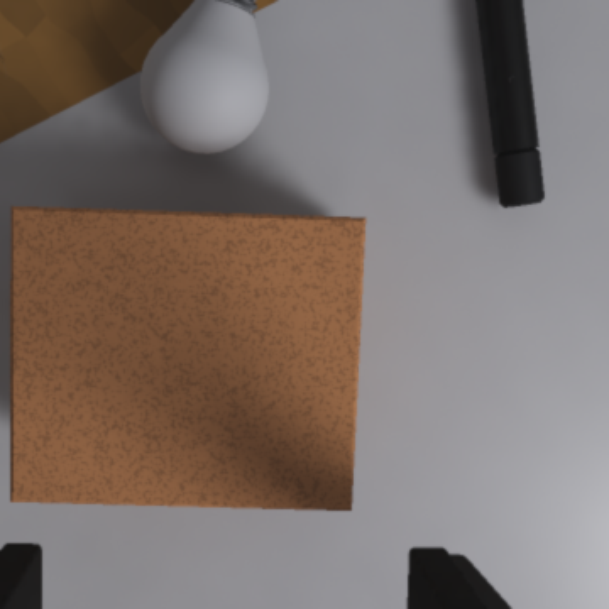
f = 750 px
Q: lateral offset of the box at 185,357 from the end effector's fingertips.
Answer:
Left by 0.8 cm.
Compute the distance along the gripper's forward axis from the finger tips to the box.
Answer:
1.2 cm.
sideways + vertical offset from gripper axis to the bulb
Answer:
Left by 0.4 cm / up by 9.7 cm.
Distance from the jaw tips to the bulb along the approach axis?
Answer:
2.2 cm.
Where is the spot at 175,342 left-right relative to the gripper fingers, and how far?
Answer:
Left by 1.0 cm.
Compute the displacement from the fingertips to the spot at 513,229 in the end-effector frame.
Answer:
Right by 7.2 cm / up by 6.7 cm / forward by 5.1 cm.
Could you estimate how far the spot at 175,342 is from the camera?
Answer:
14.8 cm.
